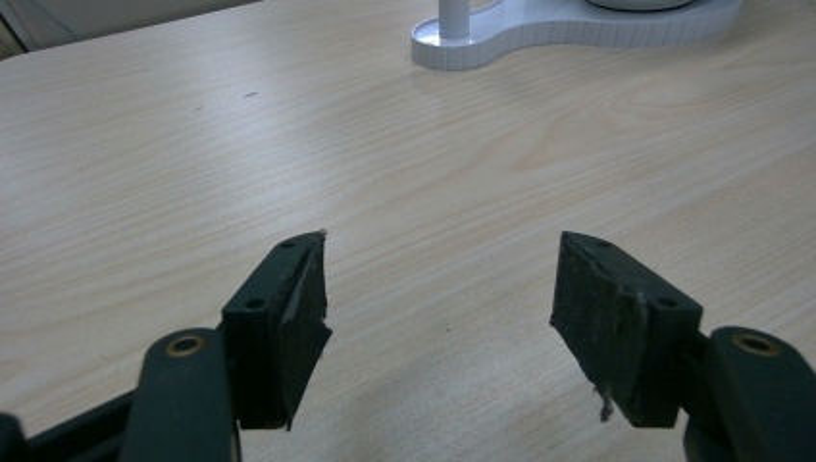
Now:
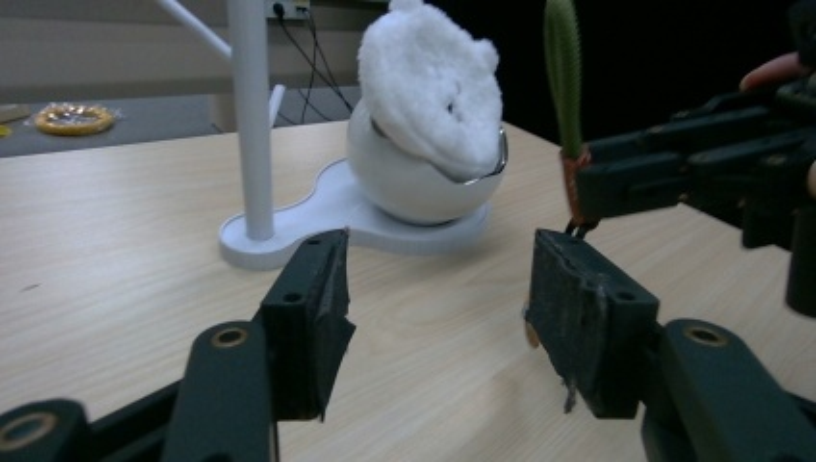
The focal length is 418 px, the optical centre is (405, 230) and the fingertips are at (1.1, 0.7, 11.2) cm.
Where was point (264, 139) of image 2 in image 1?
out of view
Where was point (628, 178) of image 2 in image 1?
out of view
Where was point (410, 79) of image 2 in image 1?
out of view
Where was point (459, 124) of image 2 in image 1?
out of view
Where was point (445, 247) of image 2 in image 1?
[685, 35]
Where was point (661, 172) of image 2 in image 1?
out of view
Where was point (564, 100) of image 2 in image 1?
out of view
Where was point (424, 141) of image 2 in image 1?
out of view
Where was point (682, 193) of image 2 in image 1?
out of view
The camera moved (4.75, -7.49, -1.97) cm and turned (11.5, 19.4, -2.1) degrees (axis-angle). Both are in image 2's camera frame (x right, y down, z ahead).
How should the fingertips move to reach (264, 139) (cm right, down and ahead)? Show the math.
Same point in image 1: out of view, so can't triangulate
Depth by eye ≈ 26.5 cm
Right of the camera = (x - centre x) · depth / focal length = (264 - 405) · 26.5 / 418 = -8.9 cm
Down from the camera = (y - centre y) · depth / focal length = (139 - 230) · 26.5 / 418 = -5.8 cm
From the fingertips = (right, down, depth) - fingertips = (-8.9, -5.8, 26.5) - (1.1, 0.7, 11.2) = (-10.0, -6.5, 15.3) cm
Would the fingertips close on that exact spot? no
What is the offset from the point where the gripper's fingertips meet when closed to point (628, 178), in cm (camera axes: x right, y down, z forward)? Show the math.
Same point in image 1: out of view, so can't triangulate
Depth by eye ≈ 17.1 cm
Right of the camera = (x - centre x) · depth / focal length = (628 - 405) · 17.1 / 418 = 9.1 cm
Down from the camera = (y - centre y) · depth / focal length = (178 - 230) · 17.1 / 418 = -2.1 cm
From the fingertips = (right, down, depth) - fingertips = (9.1, -2.1, 17.1) - (1.1, 0.7, 11.2) = (8.0, -2.8, 5.9) cm
Would the fingertips close on that exact spot? no
